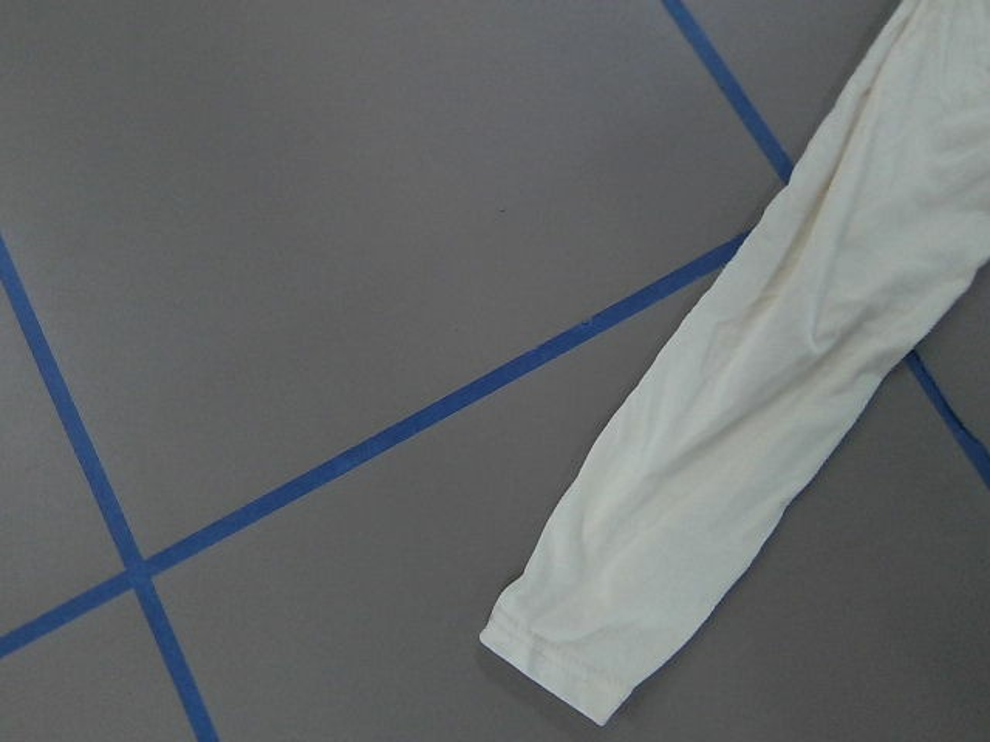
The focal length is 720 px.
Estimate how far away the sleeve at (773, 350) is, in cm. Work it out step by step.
True span ≈ 9.6 cm
Edge pixels: (701, 300), (861, 411)
Span in the image = √((861 - 701)² + (411 - 300)²) = 195 px
Distance from the camera = focal length · true span / span in the image = 720 · 9.6 / 195 = 35.4 cm
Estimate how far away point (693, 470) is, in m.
0.357
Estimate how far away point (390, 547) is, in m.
0.366
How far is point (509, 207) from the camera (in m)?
0.392
